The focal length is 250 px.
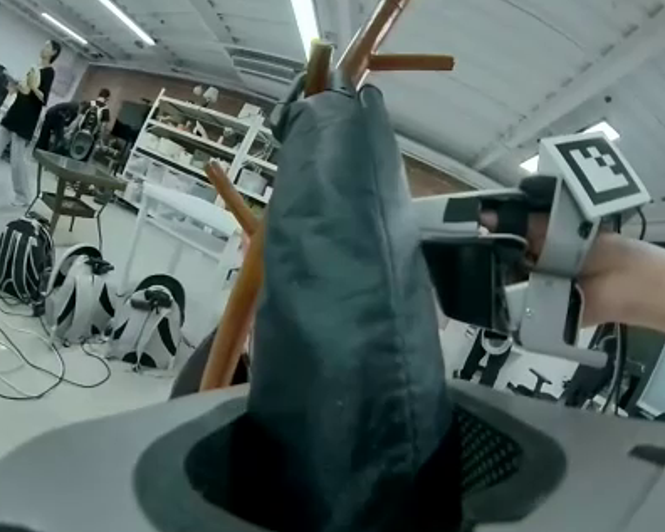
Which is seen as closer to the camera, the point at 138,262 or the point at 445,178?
the point at 138,262

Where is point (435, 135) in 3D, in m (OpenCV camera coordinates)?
(1.378, -1.780, 3.006)

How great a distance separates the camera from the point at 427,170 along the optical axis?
3.297 metres

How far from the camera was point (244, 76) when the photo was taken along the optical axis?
3060 millimetres

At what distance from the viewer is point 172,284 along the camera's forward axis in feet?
3.957

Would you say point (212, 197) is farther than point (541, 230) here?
Yes

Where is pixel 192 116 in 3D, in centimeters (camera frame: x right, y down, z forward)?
(-213.6, -222.2, 322.0)

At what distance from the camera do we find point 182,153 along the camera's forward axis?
3008 mm

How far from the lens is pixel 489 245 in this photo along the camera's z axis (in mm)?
148

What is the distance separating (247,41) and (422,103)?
2363mm

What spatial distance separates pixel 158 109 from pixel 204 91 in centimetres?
82.8

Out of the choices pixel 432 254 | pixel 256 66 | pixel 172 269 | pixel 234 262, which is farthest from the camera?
pixel 256 66

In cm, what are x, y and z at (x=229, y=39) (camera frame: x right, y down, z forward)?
(-140.0, -293.4, 250.5)

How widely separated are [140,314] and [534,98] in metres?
3.128

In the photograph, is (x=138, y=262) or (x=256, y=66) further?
(x=256, y=66)

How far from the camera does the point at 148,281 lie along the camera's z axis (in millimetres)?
1121

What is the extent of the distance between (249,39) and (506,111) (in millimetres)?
3126

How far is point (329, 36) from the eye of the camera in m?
2.011

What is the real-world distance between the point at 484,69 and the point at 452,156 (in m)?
1.782

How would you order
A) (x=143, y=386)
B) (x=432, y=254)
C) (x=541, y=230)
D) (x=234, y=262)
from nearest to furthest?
(x=541, y=230)
(x=432, y=254)
(x=143, y=386)
(x=234, y=262)

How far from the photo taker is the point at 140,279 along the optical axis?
5.683ft

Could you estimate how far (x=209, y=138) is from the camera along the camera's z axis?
10.418 ft

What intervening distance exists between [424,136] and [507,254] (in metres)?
3.743
